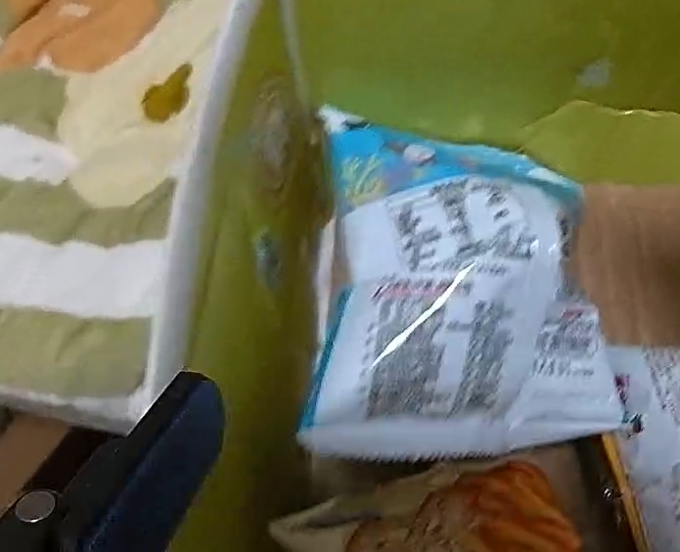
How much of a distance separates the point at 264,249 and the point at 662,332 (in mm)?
167

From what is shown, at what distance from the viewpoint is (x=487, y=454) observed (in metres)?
0.18

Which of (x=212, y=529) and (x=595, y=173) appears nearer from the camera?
(x=212, y=529)

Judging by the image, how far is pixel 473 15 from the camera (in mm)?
188

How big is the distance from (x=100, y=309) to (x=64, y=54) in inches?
11.66

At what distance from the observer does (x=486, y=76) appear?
0.21m

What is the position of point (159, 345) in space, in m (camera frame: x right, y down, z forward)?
(-0.039, 0.015, 0.126)

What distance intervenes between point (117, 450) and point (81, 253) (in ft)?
1.43

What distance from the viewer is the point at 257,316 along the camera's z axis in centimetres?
17.6

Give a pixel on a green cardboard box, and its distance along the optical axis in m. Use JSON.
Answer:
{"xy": [546, 26], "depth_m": 0.191}

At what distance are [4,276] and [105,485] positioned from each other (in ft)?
1.58

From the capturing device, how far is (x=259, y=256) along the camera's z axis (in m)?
0.18

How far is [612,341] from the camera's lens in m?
0.23

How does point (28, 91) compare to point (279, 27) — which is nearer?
point (279, 27)

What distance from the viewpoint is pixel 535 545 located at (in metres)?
0.15

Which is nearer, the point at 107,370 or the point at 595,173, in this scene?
the point at 595,173

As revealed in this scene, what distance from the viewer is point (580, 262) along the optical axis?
0.797ft

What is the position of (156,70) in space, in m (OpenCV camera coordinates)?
(-0.188, -0.193, 0.550)
